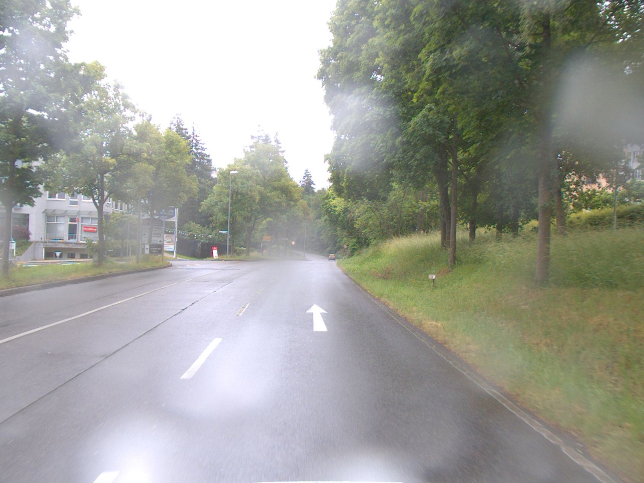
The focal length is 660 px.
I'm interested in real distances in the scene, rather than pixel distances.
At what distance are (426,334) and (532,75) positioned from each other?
569cm

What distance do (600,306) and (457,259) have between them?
43.1 feet

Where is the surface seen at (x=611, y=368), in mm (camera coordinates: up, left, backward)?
(-1622, -3867, -8931)

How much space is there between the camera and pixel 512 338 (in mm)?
10439

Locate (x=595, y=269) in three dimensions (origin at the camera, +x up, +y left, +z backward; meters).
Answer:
(-0.50, -5.21, -12.71)

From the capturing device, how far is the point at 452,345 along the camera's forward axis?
10.1m

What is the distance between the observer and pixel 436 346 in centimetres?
1015

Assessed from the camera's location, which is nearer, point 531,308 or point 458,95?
point 531,308

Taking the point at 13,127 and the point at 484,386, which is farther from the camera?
the point at 13,127

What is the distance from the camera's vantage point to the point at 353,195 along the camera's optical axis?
34.0 m

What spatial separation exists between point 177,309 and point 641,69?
11.0 metres

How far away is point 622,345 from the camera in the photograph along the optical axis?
944cm

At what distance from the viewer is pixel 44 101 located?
61.1ft

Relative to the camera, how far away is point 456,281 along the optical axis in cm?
2150

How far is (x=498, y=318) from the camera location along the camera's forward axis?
1210cm

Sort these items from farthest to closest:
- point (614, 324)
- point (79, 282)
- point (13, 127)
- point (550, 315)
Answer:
point (79, 282) → point (13, 127) → point (550, 315) → point (614, 324)

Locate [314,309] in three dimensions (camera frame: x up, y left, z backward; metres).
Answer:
(-1.49, 0.17, -15.19)

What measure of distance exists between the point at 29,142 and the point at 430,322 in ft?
55.7

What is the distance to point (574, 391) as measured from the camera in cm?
646

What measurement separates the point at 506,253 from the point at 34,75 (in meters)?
15.3

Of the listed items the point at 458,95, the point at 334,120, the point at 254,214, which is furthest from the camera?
the point at 254,214

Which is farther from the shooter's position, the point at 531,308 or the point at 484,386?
the point at 531,308

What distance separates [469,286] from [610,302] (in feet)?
24.5
